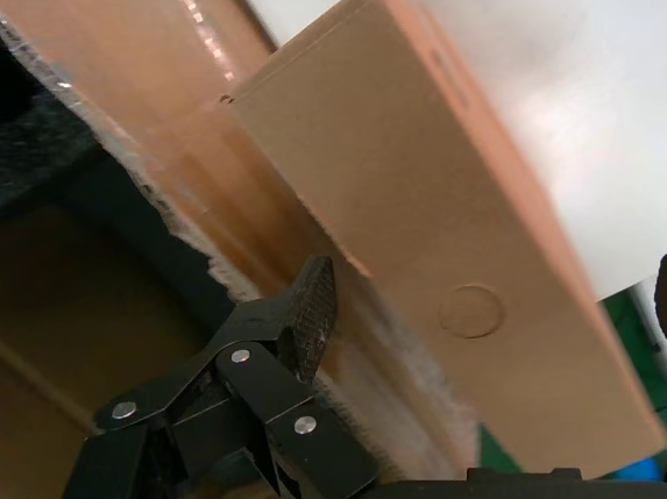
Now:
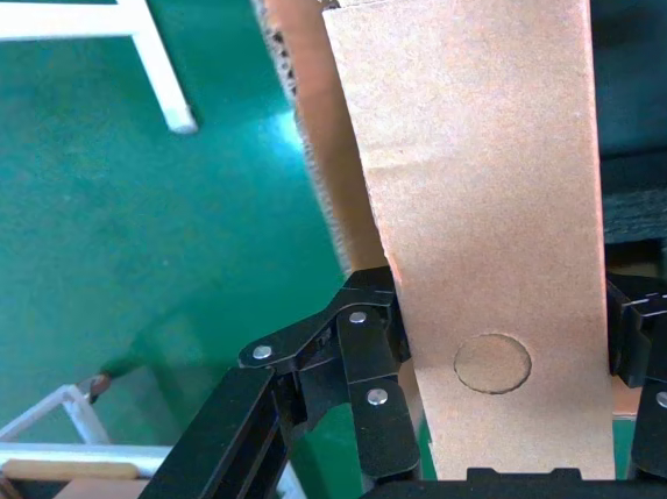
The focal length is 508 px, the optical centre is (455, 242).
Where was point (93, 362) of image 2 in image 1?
out of view
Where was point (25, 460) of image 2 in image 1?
out of view
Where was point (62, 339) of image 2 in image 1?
out of view
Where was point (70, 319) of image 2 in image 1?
out of view
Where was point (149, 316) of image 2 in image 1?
out of view
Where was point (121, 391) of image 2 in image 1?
out of view
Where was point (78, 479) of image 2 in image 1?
out of view
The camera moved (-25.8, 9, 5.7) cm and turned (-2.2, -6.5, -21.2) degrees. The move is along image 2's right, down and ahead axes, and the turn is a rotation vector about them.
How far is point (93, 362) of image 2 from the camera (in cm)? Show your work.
In image 1: out of view, so can't triangulate
Depth by eye ~ 178.0 cm
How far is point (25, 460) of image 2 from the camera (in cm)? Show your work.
In image 1: out of view, so can't triangulate
Depth by eye ~ 126.6 cm
